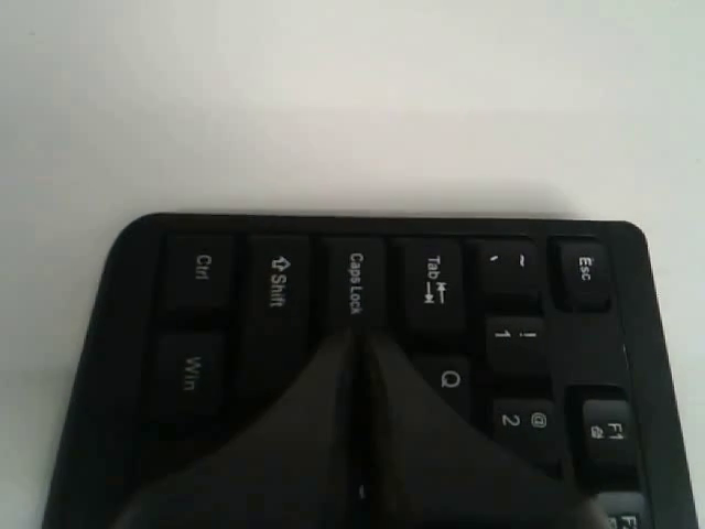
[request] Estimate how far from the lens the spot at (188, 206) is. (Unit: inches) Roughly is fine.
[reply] 6in
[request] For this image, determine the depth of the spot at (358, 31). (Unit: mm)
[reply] 177mm
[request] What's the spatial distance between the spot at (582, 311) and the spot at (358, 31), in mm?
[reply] 110mm
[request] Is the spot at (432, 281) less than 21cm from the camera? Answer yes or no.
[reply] Yes
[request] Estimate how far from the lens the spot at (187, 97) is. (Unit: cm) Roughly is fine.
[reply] 16cm
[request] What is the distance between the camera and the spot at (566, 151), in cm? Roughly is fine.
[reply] 17cm
